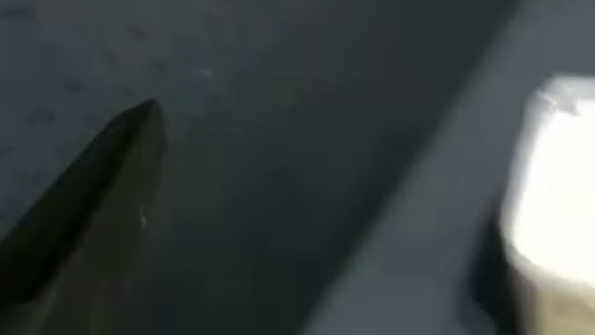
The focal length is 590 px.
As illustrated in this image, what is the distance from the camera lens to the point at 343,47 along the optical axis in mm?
442

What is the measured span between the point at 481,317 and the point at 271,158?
0.18 metres

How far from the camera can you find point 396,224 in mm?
318

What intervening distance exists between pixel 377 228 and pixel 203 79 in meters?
0.15

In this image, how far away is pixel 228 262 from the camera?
34.5 centimetres

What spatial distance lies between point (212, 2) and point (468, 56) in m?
0.17

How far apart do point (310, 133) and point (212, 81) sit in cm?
7.3

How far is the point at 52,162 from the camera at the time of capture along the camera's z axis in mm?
328

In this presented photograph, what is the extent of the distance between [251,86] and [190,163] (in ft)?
0.22

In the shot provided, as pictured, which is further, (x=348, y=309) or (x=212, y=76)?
(x=212, y=76)

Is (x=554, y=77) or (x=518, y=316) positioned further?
(x=554, y=77)

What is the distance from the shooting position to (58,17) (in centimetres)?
31.2

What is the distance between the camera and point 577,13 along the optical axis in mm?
372

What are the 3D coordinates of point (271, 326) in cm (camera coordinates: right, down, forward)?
(-1.3, 8.2, 30.6)

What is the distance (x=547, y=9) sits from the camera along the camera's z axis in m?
0.39

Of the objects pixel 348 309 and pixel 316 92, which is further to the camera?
pixel 316 92

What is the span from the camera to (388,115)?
0.38 metres

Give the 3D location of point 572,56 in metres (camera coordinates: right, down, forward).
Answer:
(0.170, -0.068, 0.346)

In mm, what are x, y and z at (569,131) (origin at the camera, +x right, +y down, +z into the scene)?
(108, -14, 225)

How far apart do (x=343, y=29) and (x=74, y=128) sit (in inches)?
8.65

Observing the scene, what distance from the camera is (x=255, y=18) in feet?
1.33
